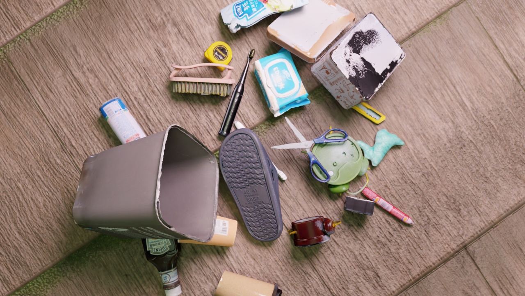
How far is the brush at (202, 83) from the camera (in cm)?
84.8
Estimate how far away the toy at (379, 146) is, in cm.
87.8
